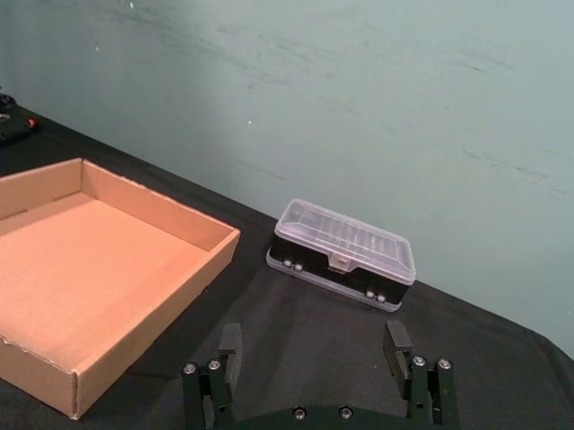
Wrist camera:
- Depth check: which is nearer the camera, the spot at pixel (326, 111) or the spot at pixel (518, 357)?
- The spot at pixel (518, 357).
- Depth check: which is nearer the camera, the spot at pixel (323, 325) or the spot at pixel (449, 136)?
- The spot at pixel (323, 325).
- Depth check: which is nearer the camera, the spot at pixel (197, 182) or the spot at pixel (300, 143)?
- The spot at pixel (300, 143).
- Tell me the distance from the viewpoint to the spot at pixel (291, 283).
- About 14.7 inches.
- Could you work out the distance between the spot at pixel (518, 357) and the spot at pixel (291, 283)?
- About 10.5 inches.
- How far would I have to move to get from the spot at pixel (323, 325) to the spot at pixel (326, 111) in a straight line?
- About 18.2 inches.
